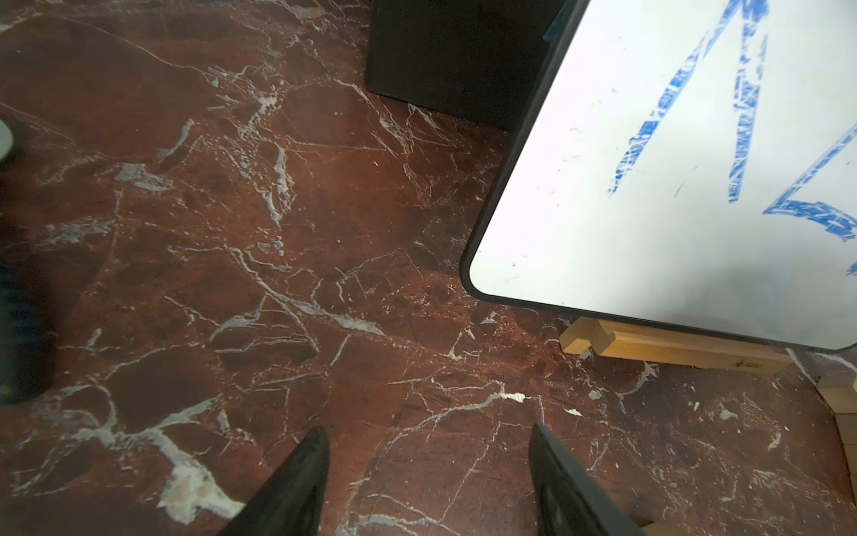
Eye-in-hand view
the wooden stand @ <614, 339> side relative to gripper (left/right): right
fingertip plane to the wooden stand @ <614, 339>: 9.5cm
